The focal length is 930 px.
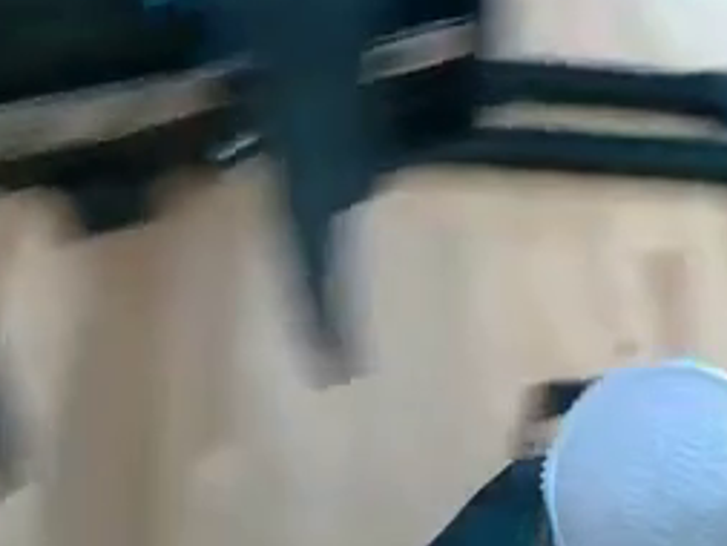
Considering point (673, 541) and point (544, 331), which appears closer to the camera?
point (673, 541)

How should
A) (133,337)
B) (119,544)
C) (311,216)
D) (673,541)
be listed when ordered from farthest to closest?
(133,337) > (119,544) > (311,216) > (673,541)

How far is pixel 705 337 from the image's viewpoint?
46.7 cm

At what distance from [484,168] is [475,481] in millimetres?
189

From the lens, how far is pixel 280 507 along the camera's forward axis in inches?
16.15

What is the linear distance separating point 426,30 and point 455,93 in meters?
0.019

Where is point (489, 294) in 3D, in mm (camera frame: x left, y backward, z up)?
(-66, -479, -11)

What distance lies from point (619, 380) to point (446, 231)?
0.411 m

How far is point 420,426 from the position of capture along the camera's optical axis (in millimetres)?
434

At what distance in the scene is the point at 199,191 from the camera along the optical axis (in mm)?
508

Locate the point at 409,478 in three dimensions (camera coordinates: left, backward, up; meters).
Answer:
(-0.021, -0.419, -0.092)

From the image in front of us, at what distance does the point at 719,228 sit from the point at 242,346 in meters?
0.270

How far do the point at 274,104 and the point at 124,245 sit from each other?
300 millimetres

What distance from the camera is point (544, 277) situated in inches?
19.14

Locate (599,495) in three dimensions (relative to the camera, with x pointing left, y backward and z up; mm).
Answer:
(-23, -88, -22)

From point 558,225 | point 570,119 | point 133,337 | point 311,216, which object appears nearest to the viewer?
point 311,216

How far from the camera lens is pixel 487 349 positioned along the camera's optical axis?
0.459 m

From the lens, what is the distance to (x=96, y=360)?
45.0cm

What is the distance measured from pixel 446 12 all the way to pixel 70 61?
7.6 centimetres

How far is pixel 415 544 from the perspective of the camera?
1.317 ft

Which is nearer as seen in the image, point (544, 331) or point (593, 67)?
point (544, 331)

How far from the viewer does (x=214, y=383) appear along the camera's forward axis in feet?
1.460

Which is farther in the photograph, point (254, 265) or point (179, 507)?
point (254, 265)
